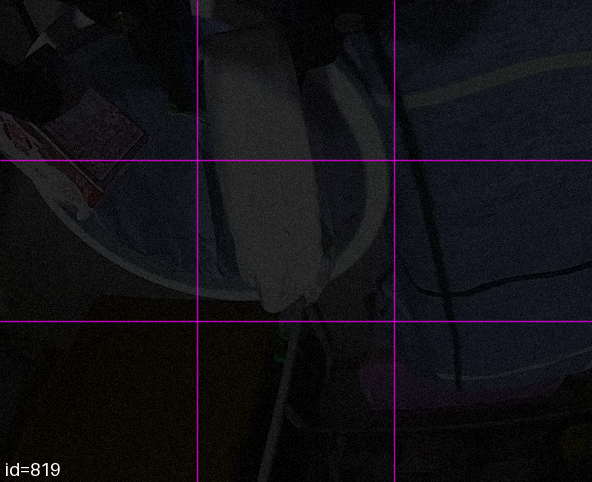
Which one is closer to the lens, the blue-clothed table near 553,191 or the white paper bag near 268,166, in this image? The white paper bag
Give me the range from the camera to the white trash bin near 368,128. 179 millimeters
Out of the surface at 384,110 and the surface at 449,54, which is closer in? The surface at 449,54
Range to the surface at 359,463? 989 millimeters
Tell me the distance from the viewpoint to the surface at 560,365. 333 millimeters
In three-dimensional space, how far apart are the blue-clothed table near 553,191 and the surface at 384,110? 109 millimeters
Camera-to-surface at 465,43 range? 138 millimeters
